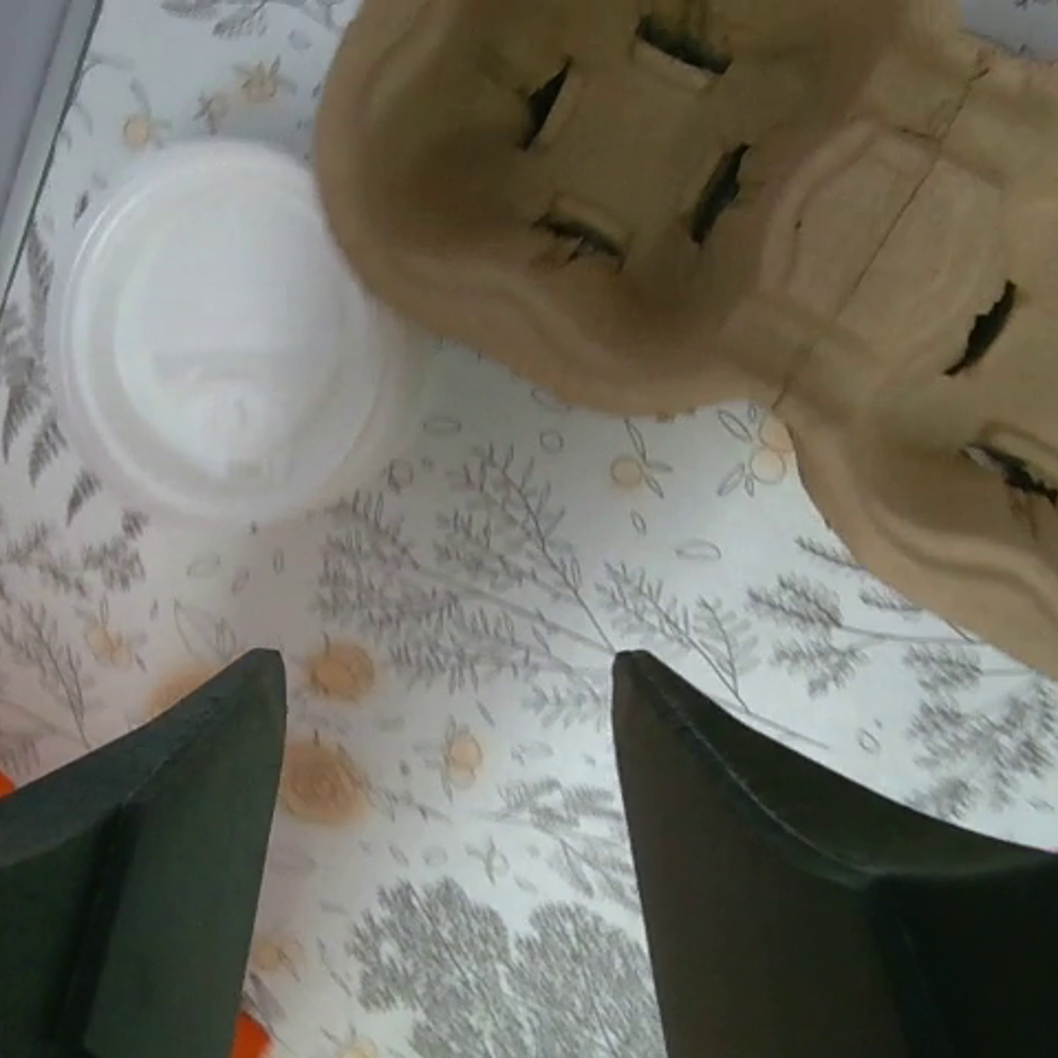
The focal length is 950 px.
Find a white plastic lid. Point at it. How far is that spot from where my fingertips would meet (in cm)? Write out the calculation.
Where the fingertips would meet: at (453, 659), depth ≈ 14.9 cm
White plastic lid: at (239, 373), depth ≈ 23.9 cm
Forward = object depth - fingertip depth = 23.9 - 14.9 = 9.0 cm
Right of the fingertips ≈ -5.5 cm
Down from the fingertips ≈ -6.1 cm
Total distance = √(forward² + right² + down²) = √(9.0² + (-5.5)² + (-6.1)²) = 12.2 cm
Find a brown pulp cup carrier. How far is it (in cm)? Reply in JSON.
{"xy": [1030, 265], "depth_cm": 19.5}
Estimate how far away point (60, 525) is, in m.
0.31
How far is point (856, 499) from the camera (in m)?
0.18
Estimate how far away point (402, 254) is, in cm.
19.2
